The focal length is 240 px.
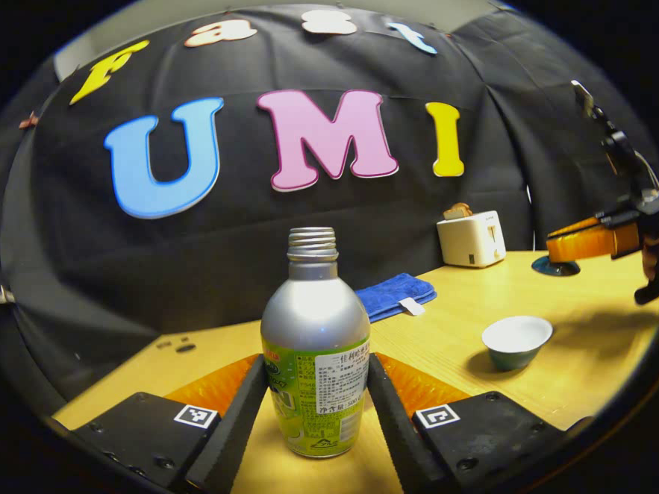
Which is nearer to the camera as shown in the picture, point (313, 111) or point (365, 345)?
point (365, 345)

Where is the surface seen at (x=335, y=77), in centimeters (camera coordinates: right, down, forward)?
(2.2, -58.1, 55.3)

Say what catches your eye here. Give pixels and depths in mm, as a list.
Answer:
- small white-inside teacup (516, 341): 169 mm
- green label (315, 348): 101 mm
- light wooden table (438, 341): 299 mm

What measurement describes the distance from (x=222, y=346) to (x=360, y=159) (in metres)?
0.619

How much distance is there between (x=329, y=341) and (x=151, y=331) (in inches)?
26.89

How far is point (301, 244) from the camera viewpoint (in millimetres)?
119

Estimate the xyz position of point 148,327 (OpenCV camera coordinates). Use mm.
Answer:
(-507, 257, 501)

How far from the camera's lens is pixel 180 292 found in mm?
515

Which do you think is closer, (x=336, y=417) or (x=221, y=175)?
(x=336, y=417)

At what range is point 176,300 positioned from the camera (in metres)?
0.515

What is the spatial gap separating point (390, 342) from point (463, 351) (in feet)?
0.389

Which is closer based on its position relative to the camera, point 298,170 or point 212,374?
point 212,374

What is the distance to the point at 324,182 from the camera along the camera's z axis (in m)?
0.586

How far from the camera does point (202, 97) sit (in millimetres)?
445

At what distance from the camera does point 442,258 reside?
2.495 ft

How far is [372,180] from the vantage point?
0.631 m

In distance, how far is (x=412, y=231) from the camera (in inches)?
27.48

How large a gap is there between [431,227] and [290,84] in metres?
0.649
